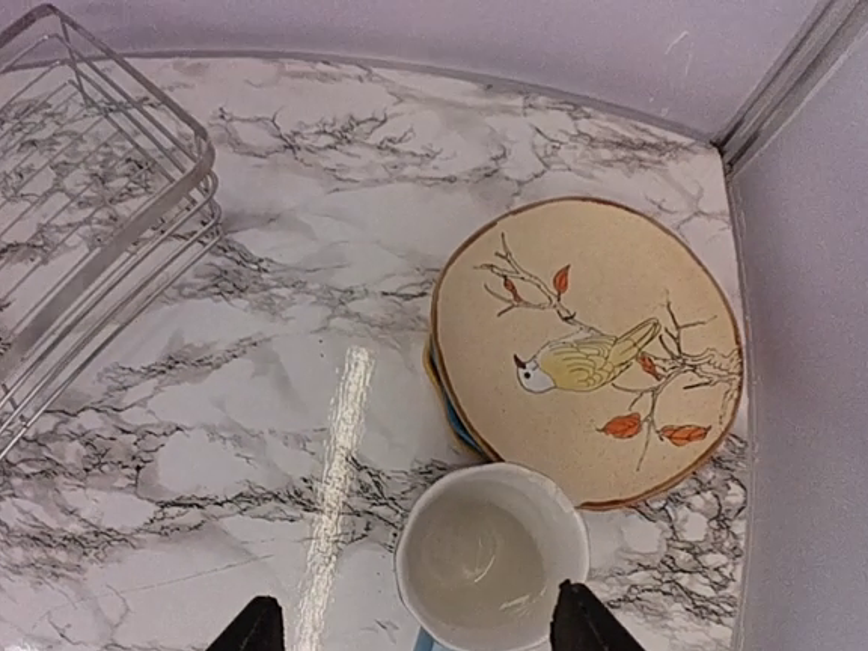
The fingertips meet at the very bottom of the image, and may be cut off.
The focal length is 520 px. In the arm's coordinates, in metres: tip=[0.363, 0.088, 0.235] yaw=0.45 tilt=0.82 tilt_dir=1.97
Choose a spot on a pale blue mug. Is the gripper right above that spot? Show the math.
Pale blue mug: pixel (526, 493)
Going straight down, the gripper lands at: (390, 570)
Error right in the image ~ 0.056 m
Error up in the image ~ 0.036 m
Image right, in the arm's axes = (cos(yaw), sin(yaw)) = (cos(0.45), sin(0.45)) = (0.900, 0.435)
Image up, in the arm's axes = (-sin(yaw), cos(yaw)) = (-0.435, 0.900)
Move = error right * image right + error up * image up = 0.056 * (0.900, 0.435) + 0.036 * (-0.435, 0.900) = (0.035, 0.057) m
Goal = tip + move = (0.363, 0.088) + (0.035, 0.057) = (0.398, 0.145) m
Length of the move = sqrt(0.035**2 + 0.057**2) = 0.067 m
Lined up (within 0.02 m)? 0.067 >= 0.02, so no
